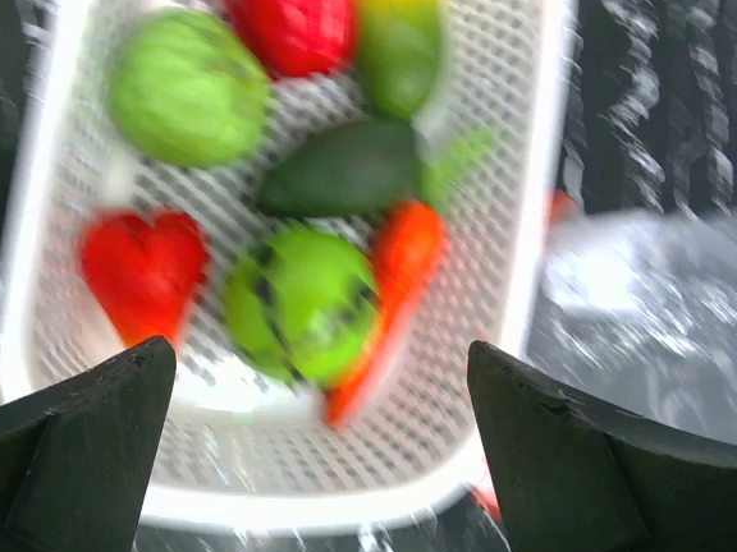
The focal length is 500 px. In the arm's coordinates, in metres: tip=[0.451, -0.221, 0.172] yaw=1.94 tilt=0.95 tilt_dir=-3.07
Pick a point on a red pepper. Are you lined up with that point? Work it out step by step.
Red pepper: pixel (294, 21)
Where the gripper would land if lowered straight down: (247, 331)
Offset right in the image: about 0.020 m
Offset up in the image: about 0.155 m
Image right, in the arm's axes = (cos(yaw), sin(yaw)) = (cos(1.94), sin(1.94)) = (-0.361, 0.933)
Image up, in the arm's axes = (-sin(yaw), cos(yaw)) = (-0.933, -0.361)
Move = offset right * image right + offset up * image up = 0.020 * (-0.361, 0.933) + 0.155 * (-0.933, -0.361) = (-0.152, -0.037) m
Goal = tip + move = (0.451, -0.221) + (-0.152, -0.037) = (0.299, -0.258) m
Length of the move = sqrt((-0.152)^2 + (-0.037)^2) = 0.156 m
Lined up (within 0.02 m)? 0.156 >= 0.02, so no
